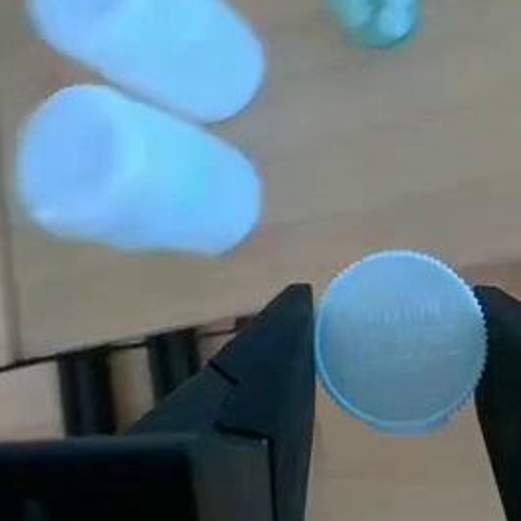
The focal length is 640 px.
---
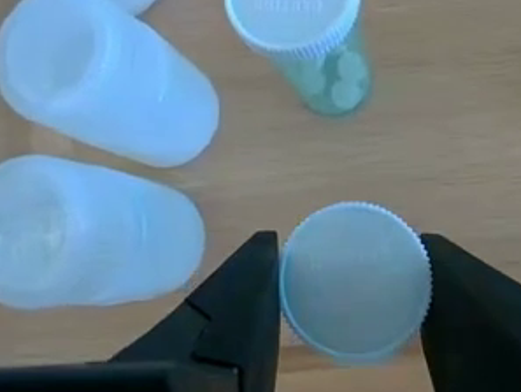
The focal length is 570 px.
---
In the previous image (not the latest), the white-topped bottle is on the left.
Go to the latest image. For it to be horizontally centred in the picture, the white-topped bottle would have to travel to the right.
